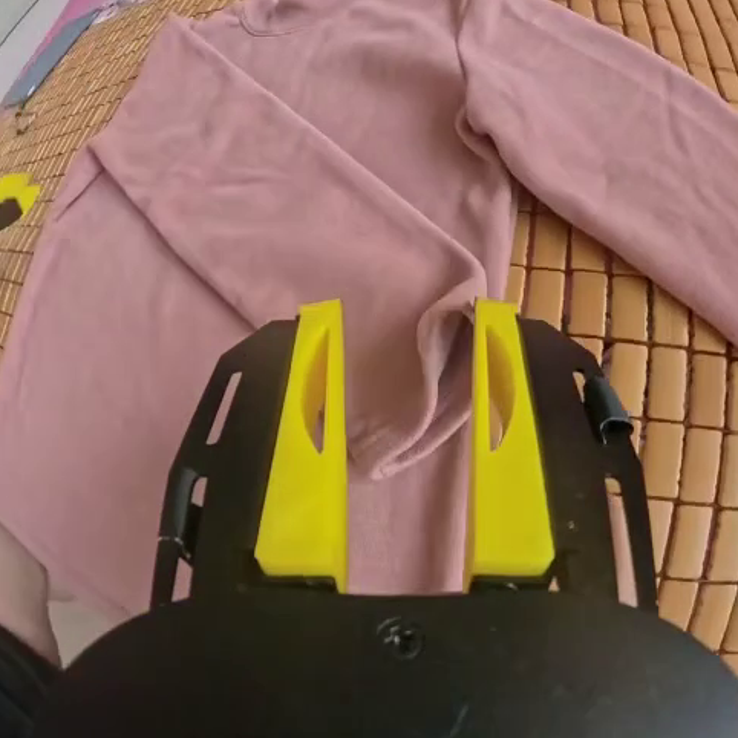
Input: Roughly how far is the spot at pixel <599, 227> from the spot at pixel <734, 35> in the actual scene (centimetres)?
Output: approx. 31.7 cm
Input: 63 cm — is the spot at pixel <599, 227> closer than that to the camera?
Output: yep
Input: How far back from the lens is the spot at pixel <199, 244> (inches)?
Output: approx. 14.5 in
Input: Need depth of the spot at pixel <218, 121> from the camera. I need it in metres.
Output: approx. 0.405 m
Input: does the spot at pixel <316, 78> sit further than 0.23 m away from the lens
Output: yep
